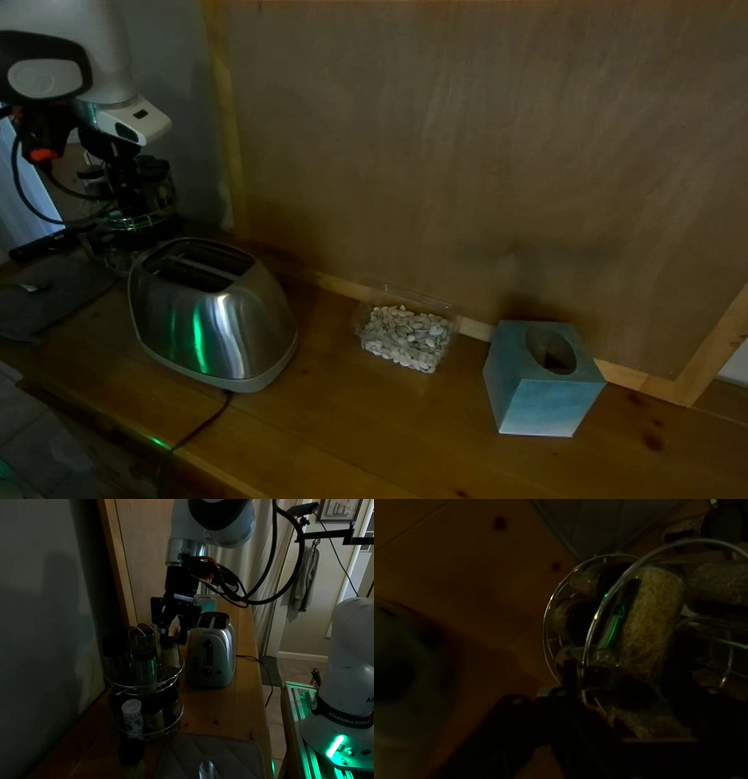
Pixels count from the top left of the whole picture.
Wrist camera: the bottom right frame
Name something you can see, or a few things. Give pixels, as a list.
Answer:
- round wire rack (596,615)

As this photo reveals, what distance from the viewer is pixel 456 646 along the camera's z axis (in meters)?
0.327

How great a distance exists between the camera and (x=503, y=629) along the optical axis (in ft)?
1.111

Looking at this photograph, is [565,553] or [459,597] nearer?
[459,597]

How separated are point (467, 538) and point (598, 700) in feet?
0.735

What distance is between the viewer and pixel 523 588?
1.100ft

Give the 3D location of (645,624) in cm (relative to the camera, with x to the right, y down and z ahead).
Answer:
(5.3, -0.9, 17.7)

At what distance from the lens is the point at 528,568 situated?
332mm

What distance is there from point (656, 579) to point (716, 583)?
0.172 ft

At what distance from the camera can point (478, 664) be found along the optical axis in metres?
0.339

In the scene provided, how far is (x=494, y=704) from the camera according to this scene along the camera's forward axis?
1.162 ft

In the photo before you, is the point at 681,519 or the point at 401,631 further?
the point at 681,519

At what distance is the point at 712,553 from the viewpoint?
39.8cm

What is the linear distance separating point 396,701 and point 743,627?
0.724 ft

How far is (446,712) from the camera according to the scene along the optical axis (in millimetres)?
229

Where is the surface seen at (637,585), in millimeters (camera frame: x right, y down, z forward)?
(49, -34, 181)

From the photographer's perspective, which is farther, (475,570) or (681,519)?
(681,519)

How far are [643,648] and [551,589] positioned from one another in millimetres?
191
